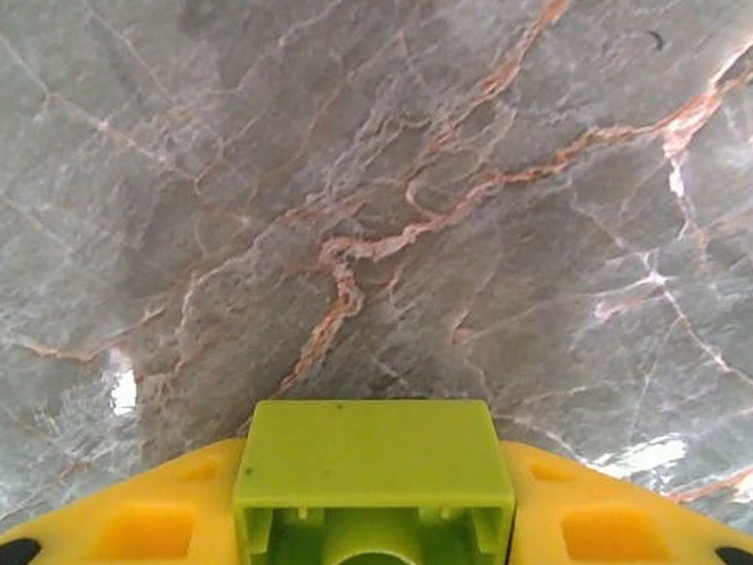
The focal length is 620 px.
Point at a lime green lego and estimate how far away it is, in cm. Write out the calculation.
Position in the image: (375, 506)
Endpoints: (234, 511), (513, 511)
Size in the image = 513 - 234 = 279 px
Actual size: about 3.1 cm
Depth = focal length * actual size / size in the image = 620 * 3.1 / 279 = 6.9 cm
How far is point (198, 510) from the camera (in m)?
0.070
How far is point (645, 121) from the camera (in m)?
0.081
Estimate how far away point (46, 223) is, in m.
0.078
